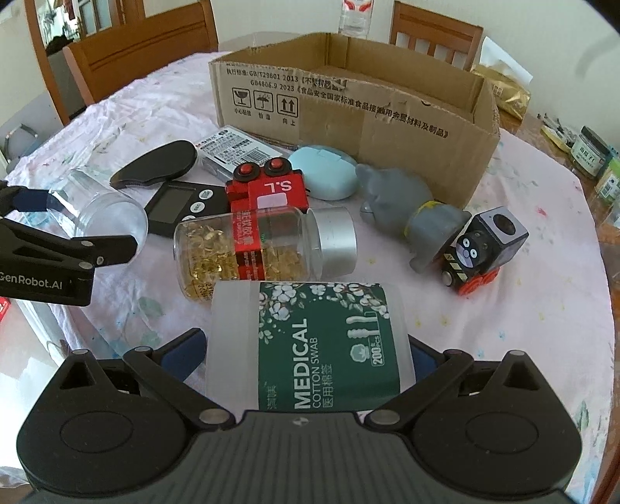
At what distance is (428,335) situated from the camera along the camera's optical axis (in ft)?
0.499

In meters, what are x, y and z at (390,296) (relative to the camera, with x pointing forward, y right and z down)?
(0.119, 0.038, 0.013)

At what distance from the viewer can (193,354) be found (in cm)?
11.1

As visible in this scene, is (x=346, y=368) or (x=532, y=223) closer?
(x=346, y=368)

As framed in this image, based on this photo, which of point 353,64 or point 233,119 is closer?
point 233,119

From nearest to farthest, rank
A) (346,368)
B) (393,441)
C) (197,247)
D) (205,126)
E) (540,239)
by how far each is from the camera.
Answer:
1. (393,441)
2. (346,368)
3. (197,247)
4. (540,239)
5. (205,126)

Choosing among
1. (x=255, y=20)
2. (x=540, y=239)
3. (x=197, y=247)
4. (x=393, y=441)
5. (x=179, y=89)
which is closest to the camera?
(x=393, y=441)

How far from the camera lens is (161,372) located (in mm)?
71

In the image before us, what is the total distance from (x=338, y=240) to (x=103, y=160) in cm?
27.0

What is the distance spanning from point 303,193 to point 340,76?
11.19 inches

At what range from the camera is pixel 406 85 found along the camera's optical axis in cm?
33.7

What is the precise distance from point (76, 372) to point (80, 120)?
0.459 m

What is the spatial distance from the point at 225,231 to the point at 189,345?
0.185 feet

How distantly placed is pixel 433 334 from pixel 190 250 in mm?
141

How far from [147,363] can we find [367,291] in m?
0.089

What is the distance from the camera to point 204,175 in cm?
22.2

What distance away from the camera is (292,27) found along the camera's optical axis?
105.3cm

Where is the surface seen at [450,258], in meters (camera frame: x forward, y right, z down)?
(0.156, 0.089, -0.005)

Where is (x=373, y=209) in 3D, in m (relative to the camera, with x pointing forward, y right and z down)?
(0.173, 0.045, -0.035)

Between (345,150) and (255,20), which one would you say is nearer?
(345,150)

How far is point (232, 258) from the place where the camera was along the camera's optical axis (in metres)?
0.131

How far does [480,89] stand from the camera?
11.07 inches

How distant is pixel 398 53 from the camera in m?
0.306
